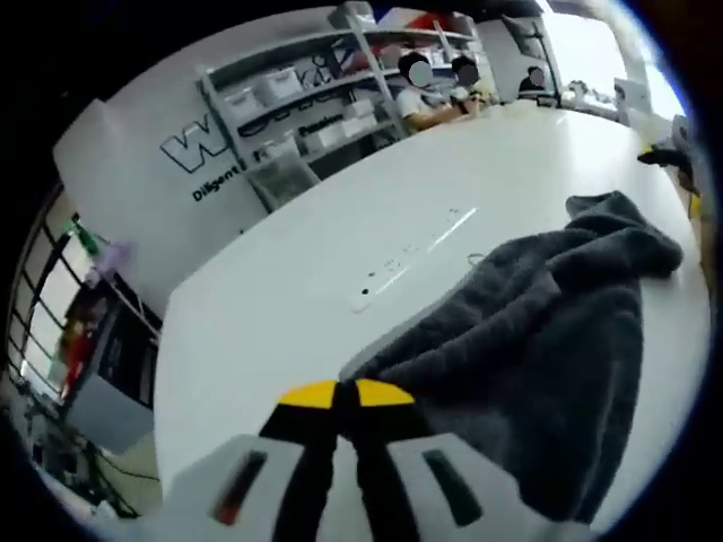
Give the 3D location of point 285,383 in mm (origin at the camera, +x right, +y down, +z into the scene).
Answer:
(-87, 142, 266)

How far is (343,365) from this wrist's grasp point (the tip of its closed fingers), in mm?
147

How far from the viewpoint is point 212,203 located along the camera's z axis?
6.475 ft

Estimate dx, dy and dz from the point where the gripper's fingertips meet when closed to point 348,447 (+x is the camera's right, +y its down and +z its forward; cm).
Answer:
(-0.3, 12.1, 5.9)

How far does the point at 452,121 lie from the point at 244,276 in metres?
1.205

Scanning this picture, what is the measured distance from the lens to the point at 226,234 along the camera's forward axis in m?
2.139

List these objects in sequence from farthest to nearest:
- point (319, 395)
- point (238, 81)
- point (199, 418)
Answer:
point (238, 81) → point (199, 418) → point (319, 395)

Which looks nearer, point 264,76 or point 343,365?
point 343,365

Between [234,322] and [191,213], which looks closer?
[234,322]

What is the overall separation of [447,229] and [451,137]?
2.108ft

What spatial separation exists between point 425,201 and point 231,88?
2.369 m

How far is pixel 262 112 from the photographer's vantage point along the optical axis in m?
1.399

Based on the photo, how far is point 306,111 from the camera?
2123 mm

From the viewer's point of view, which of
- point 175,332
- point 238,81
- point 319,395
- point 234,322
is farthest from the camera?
point 238,81

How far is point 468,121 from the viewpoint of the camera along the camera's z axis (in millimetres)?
909

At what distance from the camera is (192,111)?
147.6cm

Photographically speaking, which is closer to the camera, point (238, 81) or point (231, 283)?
point (231, 283)

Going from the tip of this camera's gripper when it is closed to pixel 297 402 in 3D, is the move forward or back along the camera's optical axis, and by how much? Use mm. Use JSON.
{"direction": "back", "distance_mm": 36}

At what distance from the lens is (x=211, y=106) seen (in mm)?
1548

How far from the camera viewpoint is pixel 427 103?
1147 mm

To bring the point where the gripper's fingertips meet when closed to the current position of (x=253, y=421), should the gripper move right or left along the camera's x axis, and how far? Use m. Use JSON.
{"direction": "left", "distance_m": 0.124}

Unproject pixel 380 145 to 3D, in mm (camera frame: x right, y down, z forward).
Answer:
(298, -1462, 2478)

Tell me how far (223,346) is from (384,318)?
29.1cm

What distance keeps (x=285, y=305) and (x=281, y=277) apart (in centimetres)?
8.6

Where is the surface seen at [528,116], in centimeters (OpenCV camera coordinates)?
(87.2, -77.3, 75.5)

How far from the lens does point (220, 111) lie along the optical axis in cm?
122.9

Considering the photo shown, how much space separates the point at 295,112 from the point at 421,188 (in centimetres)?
229.8
